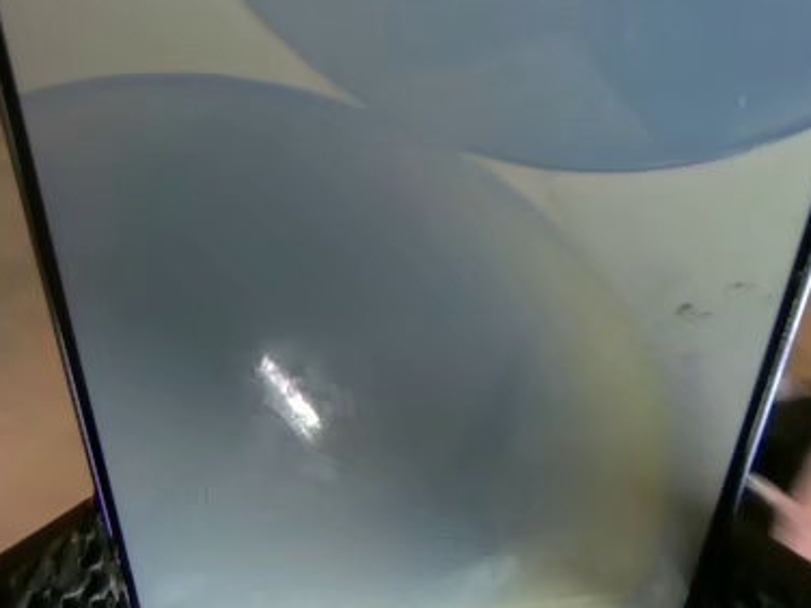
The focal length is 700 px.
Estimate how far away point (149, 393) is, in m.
0.077
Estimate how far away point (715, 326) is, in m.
0.071
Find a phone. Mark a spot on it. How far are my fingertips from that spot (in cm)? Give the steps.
Where the fingertips would meet: at (417, 538), depth ≈ 9.5 cm
Phone: at (434, 141), depth ≈ 6.5 cm
Forward = object depth − fingertip depth = 6.5 − 9.5 = -3.0 cm
Right of the fingertips ≈ 0.2 cm
Down from the fingertips ≈ -4.7 cm
Straight-line distance = √(forward² + right² + down²) = √((-3.0)² + 0.2² + (-4.7)²) = 5.6 cm
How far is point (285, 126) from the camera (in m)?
0.065
